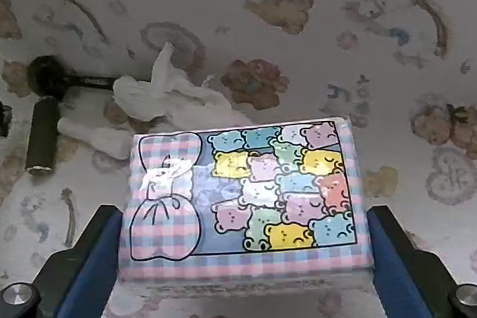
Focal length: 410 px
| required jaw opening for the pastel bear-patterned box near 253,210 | 6.8 centimetres |
